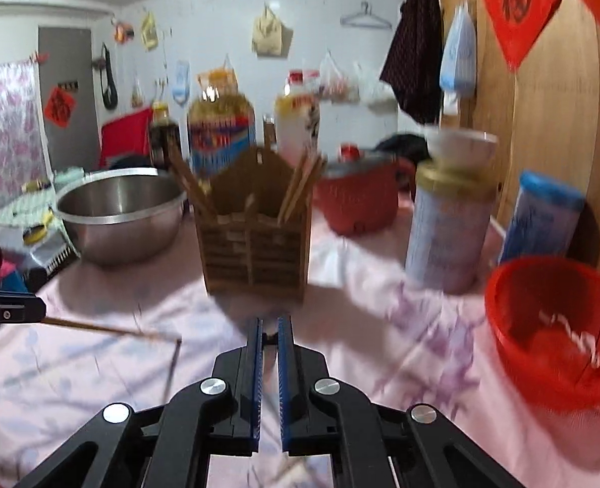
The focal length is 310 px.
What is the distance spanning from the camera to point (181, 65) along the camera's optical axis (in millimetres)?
2406

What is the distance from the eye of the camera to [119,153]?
8.145 ft

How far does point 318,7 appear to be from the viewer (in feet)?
6.702

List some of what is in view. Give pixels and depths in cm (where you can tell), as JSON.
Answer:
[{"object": "blue canister", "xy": [543, 217]}, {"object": "red plastic basket", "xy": [568, 333]}, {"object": "red pot", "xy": [359, 197], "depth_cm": 53.8}]

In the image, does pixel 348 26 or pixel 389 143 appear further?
pixel 348 26

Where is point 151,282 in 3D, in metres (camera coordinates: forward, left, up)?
(0.445, 0.232, -0.060)

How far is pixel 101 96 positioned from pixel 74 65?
500 millimetres

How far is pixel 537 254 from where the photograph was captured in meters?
0.392

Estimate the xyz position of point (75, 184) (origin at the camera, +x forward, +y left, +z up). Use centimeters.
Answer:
(51.5, 46.4, 12.7)

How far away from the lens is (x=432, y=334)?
1.176ft

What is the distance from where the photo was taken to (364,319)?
38.9 cm

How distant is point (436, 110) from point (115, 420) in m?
1.470

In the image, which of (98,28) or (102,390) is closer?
(102,390)

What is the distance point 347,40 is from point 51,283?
2619 mm

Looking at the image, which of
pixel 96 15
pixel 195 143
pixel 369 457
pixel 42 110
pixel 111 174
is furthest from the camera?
pixel 96 15

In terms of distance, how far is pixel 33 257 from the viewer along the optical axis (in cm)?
110.3

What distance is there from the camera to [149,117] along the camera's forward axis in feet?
8.344

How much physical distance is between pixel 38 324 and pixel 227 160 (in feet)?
1.743
